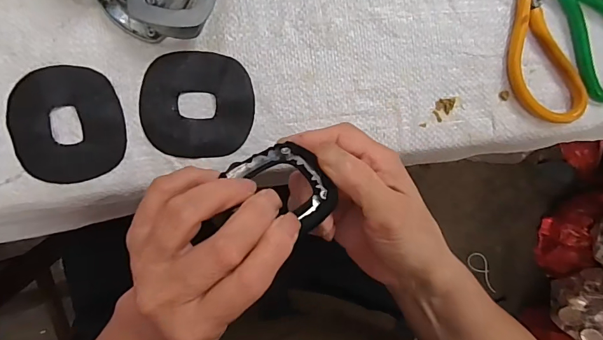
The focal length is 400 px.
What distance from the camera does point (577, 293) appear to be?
0.976 meters

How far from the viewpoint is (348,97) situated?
31.3 centimetres

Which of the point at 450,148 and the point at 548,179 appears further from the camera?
the point at 548,179

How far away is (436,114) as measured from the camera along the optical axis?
0.321 metres

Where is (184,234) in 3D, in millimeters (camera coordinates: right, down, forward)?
(-55, 30, 187)

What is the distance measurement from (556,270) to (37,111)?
1258 millimetres

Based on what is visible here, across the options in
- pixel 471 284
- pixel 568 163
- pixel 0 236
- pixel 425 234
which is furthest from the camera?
pixel 568 163

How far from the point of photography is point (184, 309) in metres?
0.188

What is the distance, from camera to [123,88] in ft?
0.956

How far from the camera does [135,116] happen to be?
294 millimetres

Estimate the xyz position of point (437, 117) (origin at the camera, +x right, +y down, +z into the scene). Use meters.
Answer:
(0.109, -0.042, 0.321)

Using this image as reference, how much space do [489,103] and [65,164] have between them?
327 millimetres

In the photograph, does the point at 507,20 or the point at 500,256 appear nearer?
the point at 507,20

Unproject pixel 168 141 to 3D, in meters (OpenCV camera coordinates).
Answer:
(-0.099, -0.021, 0.296)

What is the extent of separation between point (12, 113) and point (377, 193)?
0.260 metres

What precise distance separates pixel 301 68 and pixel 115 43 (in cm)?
13.6

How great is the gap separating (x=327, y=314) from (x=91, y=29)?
1.020 ft

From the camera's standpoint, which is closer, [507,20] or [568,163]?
[507,20]

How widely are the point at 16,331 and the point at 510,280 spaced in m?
1.246

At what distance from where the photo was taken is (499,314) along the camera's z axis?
0.941ft

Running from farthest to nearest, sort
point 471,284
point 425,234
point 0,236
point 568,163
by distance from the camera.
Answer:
point 568,163, point 0,236, point 471,284, point 425,234

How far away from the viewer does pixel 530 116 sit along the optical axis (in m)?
0.329

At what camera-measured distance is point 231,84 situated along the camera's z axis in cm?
30.0
